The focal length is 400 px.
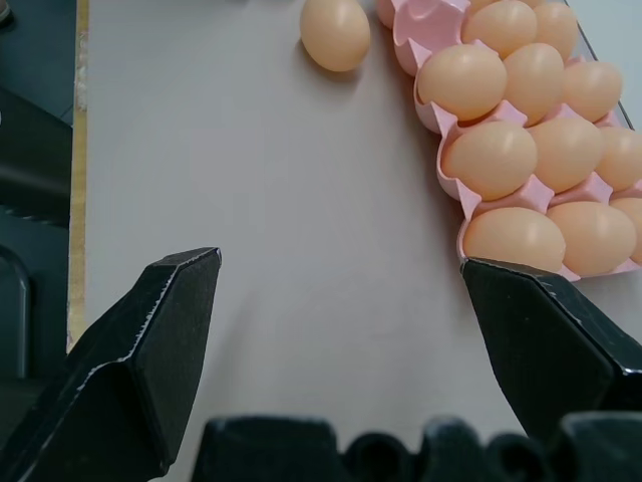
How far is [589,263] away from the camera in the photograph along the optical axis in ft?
0.639

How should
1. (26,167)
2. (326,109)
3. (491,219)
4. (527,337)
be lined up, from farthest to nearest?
(26,167) → (326,109) → (491,219) → (527,337)

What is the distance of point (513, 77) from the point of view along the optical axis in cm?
22.4

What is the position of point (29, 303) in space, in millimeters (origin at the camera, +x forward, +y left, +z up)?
(823, 606, -135)

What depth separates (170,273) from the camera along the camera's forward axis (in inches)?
2.86

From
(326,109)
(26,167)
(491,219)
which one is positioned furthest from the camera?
(26,167)

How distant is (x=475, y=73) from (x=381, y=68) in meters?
0.070

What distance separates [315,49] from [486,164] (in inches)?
4.40

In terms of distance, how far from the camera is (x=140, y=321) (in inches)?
2.42

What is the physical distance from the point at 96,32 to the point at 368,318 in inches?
8.19

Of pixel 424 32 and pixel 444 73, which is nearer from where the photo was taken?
pixel 444 73

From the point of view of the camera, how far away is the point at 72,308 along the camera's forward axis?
0.158 meters

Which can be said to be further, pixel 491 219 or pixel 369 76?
pixel 369 76

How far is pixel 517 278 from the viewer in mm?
77

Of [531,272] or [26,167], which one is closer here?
[531,272]

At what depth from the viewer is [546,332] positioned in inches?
2.72

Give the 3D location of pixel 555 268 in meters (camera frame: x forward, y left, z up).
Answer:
(0.183, -0.112, -0.013)

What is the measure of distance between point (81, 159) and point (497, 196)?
201 mm

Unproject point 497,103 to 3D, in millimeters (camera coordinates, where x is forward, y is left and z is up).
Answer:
(215, -99, 75)

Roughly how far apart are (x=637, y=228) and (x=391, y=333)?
14.5cm

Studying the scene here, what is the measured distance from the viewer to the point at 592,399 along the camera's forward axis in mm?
60

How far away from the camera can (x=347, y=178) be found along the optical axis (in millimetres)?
215

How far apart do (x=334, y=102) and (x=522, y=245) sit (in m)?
0.129
